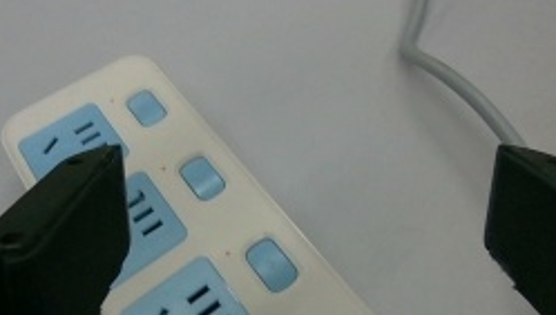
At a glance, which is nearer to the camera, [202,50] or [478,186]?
[478,186]

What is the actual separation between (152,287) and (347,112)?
0.404 ft

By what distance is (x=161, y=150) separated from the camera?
7.44 inches

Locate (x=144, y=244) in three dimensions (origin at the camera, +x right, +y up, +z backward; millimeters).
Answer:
(-46, -30, -168)

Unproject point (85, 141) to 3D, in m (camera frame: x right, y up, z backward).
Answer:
(-0.076, 0.006, -0.190)

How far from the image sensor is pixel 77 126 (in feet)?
0.64

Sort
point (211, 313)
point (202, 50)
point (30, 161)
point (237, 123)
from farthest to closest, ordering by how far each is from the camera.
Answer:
point (202, 50), point (237, 123), point (30, 161), point (211, 313)

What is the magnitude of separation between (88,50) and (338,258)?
17.1 centimetres

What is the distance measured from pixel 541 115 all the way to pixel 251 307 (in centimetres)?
17.2

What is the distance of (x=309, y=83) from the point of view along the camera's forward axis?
244 mm

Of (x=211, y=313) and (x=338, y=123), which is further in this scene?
(x=338, y=123)

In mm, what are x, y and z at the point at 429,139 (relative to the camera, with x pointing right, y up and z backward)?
(71, 9, -227)

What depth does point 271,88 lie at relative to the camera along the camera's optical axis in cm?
24.2

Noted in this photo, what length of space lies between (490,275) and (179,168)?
0.13m

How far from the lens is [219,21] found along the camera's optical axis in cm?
26.8

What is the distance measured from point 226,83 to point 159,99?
5.0 centimetres

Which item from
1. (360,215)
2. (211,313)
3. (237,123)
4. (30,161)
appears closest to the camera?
(211,313)

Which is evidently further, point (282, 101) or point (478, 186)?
point (282, 101)

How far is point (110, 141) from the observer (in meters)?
0.19

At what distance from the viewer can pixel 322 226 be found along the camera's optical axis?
0.20 m

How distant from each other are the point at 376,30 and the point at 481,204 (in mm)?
111

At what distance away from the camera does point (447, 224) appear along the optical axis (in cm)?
20.5

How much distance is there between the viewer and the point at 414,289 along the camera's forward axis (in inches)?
7.54
